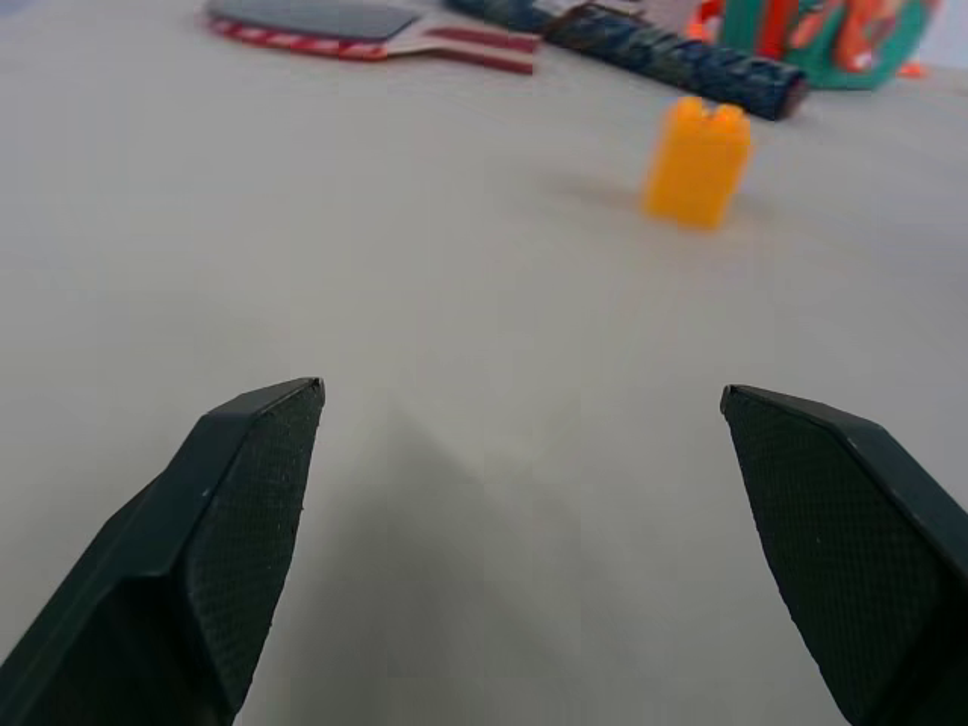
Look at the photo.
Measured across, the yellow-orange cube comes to 1.4 inches.
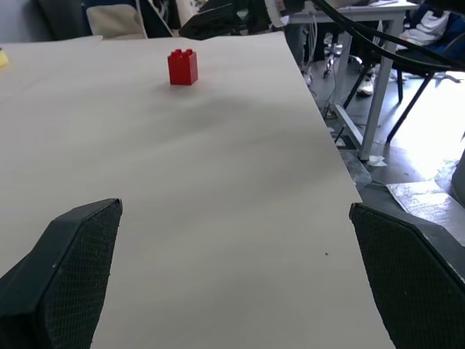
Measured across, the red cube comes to 1.5 inches.
